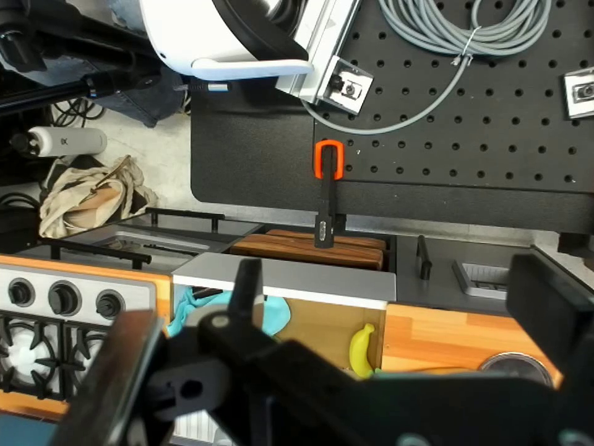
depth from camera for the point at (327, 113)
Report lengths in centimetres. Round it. 49 centimetres
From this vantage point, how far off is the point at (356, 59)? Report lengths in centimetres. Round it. 47 centimetres
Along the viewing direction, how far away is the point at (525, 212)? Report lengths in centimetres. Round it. 45 centimetres
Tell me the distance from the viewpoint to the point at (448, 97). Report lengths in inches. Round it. 18 inches
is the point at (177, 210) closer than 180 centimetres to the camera yep
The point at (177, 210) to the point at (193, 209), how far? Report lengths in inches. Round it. 2 inches
